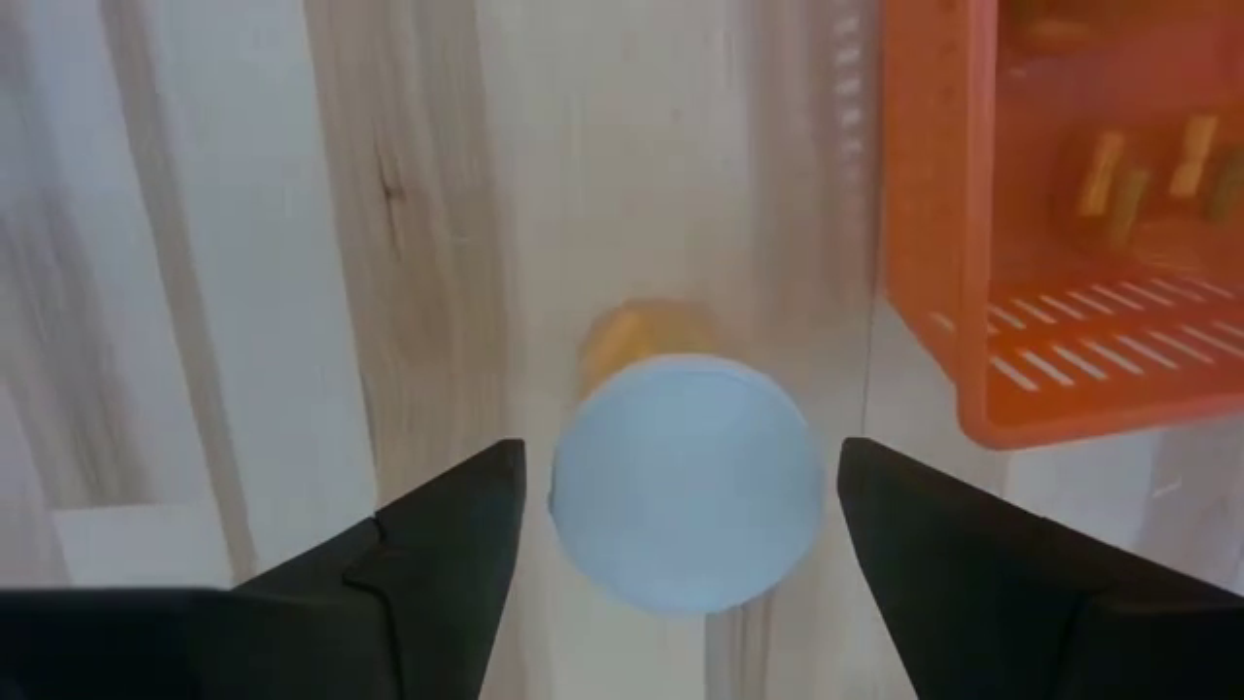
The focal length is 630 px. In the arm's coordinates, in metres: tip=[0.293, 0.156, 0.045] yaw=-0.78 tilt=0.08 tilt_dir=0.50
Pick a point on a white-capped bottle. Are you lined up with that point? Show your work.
White-capped bottle: pixel (679, 477)
Where the gripper would land: (685, 459)
Offset right in the image ≈ -0.003 m
Offset up in the image ≈ 0.001 m
Image right, in the arm's axes = (cos(yaw), sin(yaw)) = (cos(-0.78), sin(-0.78)) = (0.711, -0.703)
Image up, in the arm's axes = (-sin(yaw), cos(yaw)) = (0.703, 0.711)
Move = offset right × image right + offset up × image up = -0.003 × (0.711, -0.703) + 0.001 × (0.703, 0.711) = (-0.001, 0.003) m
Target = tip + move = (0.293, 0.156) + (-0.001, 0.003) = (0.292, 0.159) m
Length of the move = √((-0.001)² + 0.003²) = 0.003 m
Lined up (within 0.02 m)? 0.003 < 0.02, so yes
